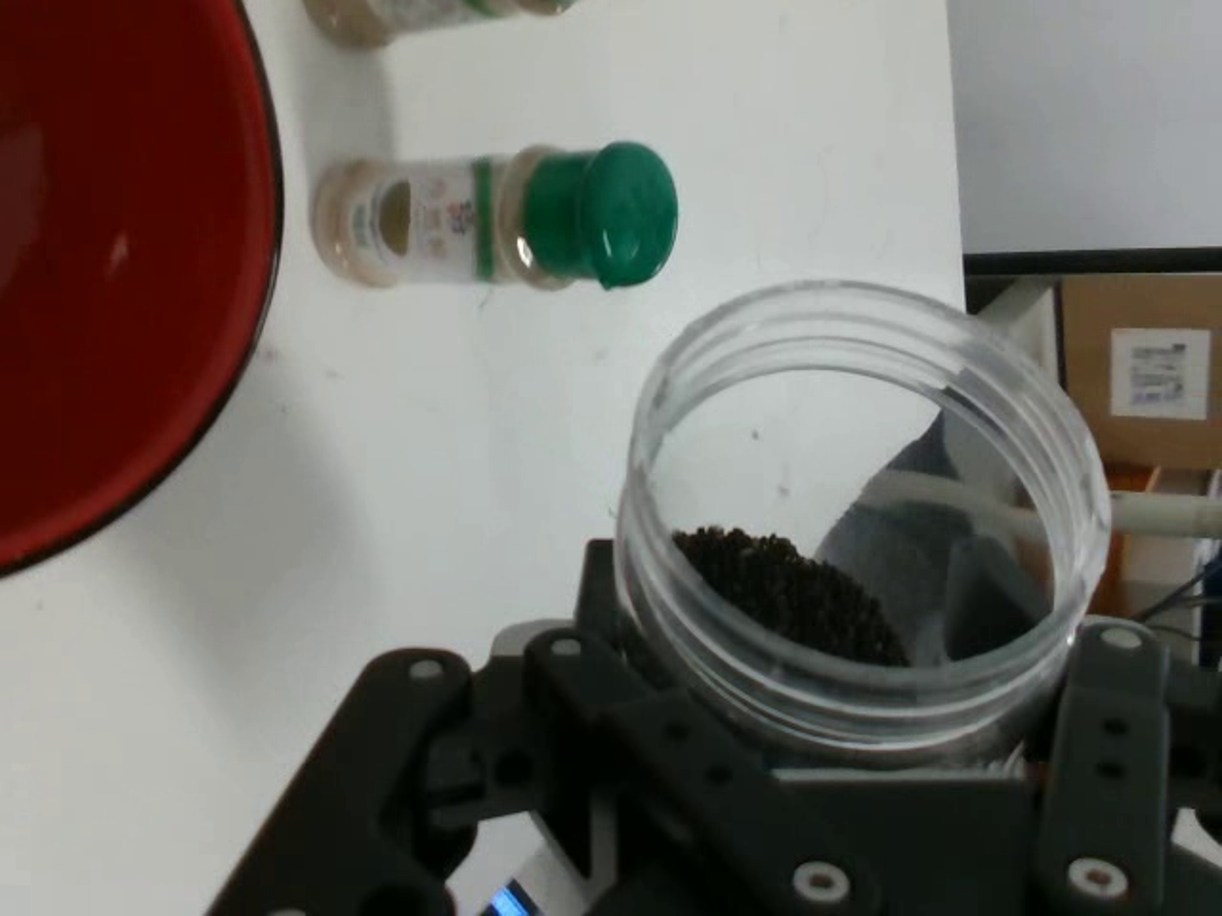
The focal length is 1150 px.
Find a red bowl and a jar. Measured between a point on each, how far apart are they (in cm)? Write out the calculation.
Red bowl: at (142, 199), depth ≈ 25.4 cm
Jar: at (545, 218), depth ≈ 28.8 cm
Gap in the image plane ≈ 8.6 cm
Depth gap = 28.8 - 25.4 = 3.4 cm
Total distance = √(gap in the image plane² + depth gap²) = √(8.6² + 3.4²) = 9.2 cm
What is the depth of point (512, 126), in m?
0.403
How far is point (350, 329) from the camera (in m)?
0.350
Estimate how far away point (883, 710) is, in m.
0.137
